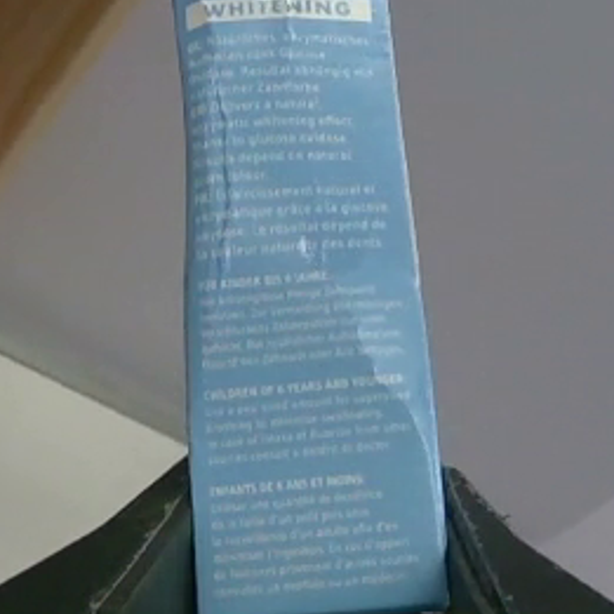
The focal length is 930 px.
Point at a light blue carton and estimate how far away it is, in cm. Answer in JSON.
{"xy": [307, 354], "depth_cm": 12.1}
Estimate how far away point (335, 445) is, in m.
0.119
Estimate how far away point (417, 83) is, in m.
0.640
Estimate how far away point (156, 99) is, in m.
0.636
